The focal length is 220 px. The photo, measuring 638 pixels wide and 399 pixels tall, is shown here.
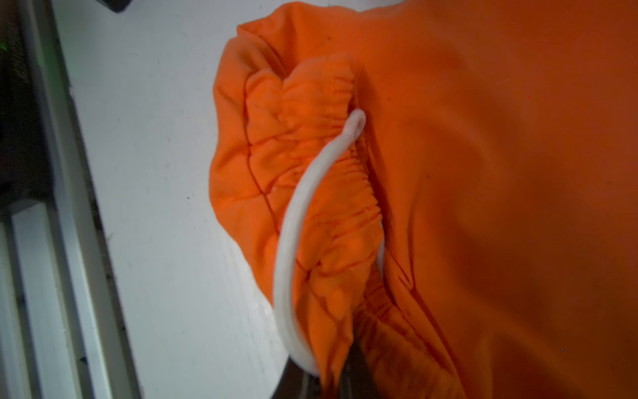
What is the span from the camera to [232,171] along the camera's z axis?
0.300 feet

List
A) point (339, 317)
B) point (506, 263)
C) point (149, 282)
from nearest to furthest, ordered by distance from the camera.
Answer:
point (339, 317) < point (506, 263) < point (149, 282)

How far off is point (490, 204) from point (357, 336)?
0.082 m

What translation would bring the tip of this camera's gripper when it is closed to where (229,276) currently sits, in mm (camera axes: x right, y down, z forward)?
(-49, -12, 24)

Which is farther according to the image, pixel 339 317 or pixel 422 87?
pixel 422 87

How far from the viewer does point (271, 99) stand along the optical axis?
0.301ft

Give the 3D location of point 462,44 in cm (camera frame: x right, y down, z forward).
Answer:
(7.4, -7.5, 11.6)

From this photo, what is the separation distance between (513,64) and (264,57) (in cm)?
12.5

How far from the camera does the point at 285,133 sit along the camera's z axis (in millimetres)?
89

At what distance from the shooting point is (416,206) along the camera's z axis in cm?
10.4

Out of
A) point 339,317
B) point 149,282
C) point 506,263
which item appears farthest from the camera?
point 149,282

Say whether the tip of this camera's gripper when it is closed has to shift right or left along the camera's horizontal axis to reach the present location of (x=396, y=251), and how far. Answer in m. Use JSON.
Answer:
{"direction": "right", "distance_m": 0.034}

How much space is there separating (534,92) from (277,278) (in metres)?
0.147

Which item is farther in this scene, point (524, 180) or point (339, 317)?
point (524, 180)

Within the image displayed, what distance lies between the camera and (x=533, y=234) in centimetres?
10.2

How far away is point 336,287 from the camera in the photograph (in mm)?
76

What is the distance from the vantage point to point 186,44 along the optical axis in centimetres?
13.9

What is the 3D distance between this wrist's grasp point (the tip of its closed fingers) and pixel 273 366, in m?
0.041

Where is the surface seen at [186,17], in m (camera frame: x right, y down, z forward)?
(-0.084, -0.107, 0.141)

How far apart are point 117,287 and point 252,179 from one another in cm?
10.8

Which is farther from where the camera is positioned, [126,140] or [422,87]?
[126,140]

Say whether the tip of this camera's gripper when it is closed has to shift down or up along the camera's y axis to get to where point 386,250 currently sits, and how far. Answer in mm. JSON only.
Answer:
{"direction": "up", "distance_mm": 28}

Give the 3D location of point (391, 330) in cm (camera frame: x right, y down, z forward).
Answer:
(2.7, 4.7, 8.4)

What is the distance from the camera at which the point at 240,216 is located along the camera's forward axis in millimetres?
89

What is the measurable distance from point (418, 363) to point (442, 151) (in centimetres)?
8.5

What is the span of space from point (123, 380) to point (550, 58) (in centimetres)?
27.1

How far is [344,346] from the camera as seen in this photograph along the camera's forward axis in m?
0.069
